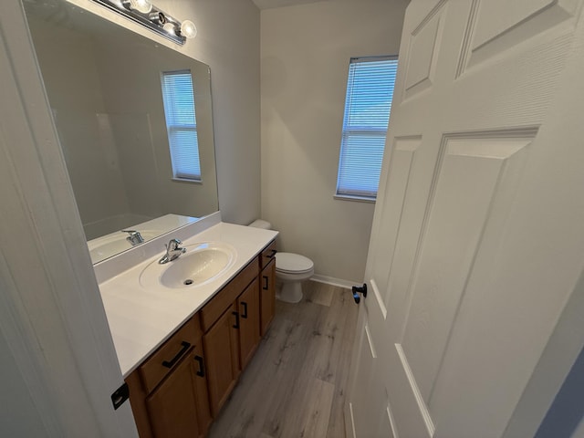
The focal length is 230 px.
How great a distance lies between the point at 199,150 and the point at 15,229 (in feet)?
4.48

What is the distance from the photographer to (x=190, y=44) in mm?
1335

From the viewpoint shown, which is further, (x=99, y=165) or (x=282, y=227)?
(x=282, y=227)

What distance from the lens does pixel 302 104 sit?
2.07 metres

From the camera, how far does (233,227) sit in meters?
1.74

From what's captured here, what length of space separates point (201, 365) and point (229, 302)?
29cm

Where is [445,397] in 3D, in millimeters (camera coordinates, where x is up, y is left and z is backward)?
(-341, -294, -435)

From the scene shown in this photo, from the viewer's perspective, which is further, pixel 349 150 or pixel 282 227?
pixel 282 227

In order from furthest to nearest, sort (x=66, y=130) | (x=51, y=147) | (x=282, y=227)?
(x=282, y=227) → (x=66, y=130) → (x=51, y=147)

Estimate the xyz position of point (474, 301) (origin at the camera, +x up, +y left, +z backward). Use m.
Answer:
(-0.14, -0.30, -0.38)

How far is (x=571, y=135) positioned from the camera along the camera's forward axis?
244 millimetres

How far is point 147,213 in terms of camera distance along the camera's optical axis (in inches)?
50.4

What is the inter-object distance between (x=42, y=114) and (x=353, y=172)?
2.10m

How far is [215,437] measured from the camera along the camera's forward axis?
1217 millimetres

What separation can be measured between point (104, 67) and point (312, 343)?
2.08m

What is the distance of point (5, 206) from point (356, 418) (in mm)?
1407

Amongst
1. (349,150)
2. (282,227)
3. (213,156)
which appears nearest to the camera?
(213,156)

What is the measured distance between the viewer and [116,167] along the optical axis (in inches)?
42.6

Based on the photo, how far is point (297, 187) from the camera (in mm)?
2338

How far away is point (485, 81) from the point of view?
381mm

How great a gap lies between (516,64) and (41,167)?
2.23ft

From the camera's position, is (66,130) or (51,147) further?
(66,130)

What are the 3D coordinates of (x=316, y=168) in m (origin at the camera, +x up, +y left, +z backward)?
(0.49, -0.24, -2.21)
